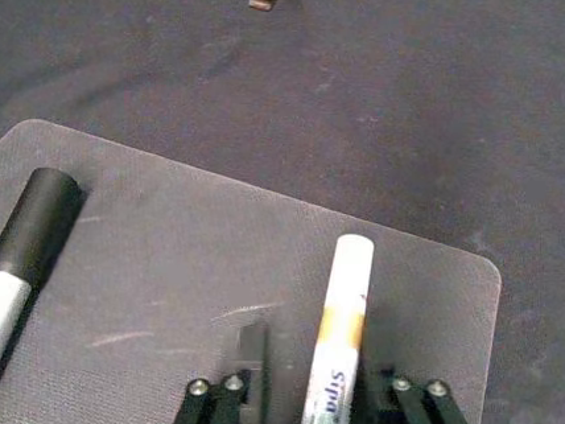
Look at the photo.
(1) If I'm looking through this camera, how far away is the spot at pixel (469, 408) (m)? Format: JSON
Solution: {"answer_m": 0.175}
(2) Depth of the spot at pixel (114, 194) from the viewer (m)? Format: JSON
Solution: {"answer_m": 0.223}
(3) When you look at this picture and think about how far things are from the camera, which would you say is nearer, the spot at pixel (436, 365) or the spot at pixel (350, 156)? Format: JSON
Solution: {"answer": "spot at pixel (436, 365)"}
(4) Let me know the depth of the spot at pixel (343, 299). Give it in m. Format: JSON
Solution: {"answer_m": 0.179}
